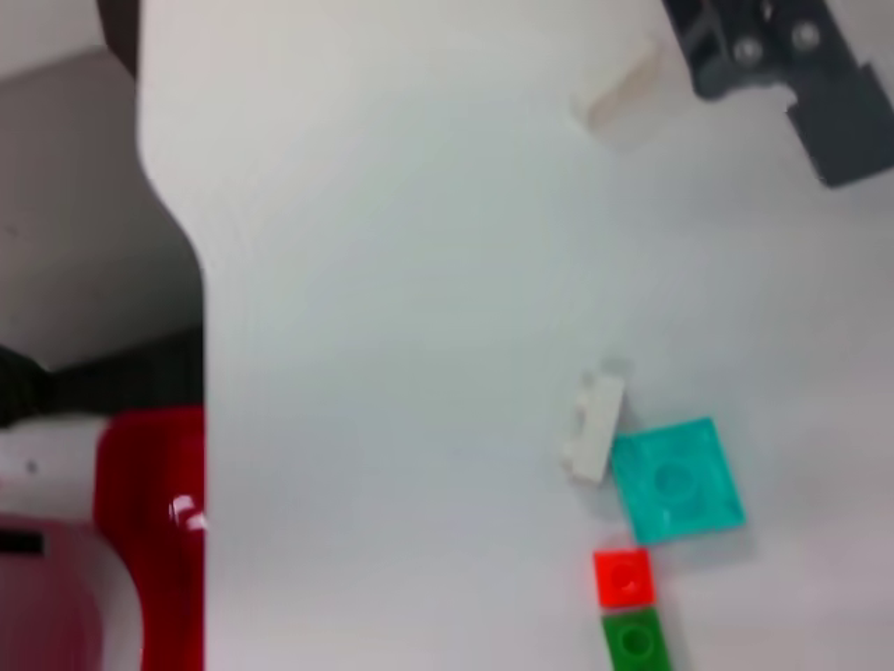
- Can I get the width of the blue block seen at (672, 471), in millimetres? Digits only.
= 32
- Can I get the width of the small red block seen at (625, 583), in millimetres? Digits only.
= 16
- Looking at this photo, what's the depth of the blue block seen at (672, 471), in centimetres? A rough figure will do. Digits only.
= 25
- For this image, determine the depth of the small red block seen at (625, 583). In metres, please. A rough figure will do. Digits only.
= 0.24
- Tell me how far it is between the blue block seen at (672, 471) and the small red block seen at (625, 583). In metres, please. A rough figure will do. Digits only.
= 0.03
